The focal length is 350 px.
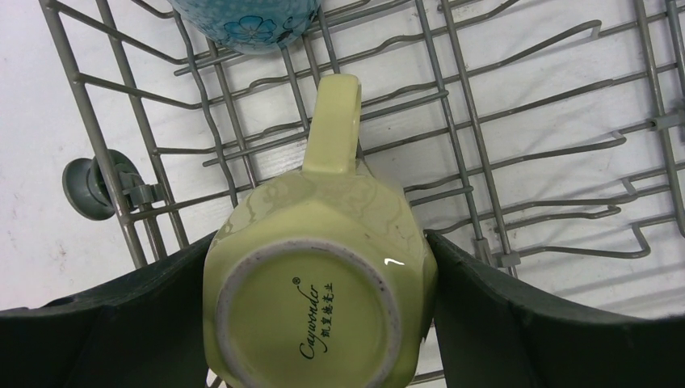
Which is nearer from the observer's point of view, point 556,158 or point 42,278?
point 556,158

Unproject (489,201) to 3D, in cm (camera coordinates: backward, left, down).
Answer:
(-21.6, -9.2, 0.2)

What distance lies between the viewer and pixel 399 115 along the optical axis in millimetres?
215

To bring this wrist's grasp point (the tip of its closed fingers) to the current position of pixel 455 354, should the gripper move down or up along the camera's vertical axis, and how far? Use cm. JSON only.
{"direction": "down", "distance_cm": 3.1}

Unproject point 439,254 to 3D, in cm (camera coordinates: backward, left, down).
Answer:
(-12.3, -3.5, 2.0)

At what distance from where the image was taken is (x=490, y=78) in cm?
20.9

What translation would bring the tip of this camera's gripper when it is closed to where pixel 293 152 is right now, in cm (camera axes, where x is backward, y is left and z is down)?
(-7.3, 2.5, -4.6)

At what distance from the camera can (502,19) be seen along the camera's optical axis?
0.205 metres

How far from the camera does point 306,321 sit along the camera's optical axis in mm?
88

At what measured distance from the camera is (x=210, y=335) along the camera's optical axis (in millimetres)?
93

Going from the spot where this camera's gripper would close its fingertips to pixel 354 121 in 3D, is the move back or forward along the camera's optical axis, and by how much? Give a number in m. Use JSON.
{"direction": "back", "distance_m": 0.025}

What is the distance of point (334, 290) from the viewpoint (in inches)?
3.39

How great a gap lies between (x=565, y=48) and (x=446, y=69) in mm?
69

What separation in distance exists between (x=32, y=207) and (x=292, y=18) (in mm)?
228

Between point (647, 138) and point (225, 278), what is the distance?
247 millimetres

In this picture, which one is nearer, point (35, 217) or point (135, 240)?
point (135, 240)

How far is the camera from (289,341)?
0.089 meters

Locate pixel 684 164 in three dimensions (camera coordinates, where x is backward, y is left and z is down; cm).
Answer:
(-20.3, -20.2, -2.0)

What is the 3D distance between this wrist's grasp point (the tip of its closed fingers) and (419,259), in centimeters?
6.3

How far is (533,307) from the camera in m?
0.069

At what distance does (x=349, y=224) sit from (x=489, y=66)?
0.170 meters

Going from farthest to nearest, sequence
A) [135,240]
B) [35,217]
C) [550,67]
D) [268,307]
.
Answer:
[35,217] → [550,67] → [135,240] → [268,307]

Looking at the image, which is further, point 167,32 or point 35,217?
point 35,217

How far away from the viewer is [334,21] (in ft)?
0.685

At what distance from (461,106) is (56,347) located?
0.212 m

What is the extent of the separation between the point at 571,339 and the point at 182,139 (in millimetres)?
231

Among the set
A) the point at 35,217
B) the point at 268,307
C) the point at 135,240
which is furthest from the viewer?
the point at 35,217
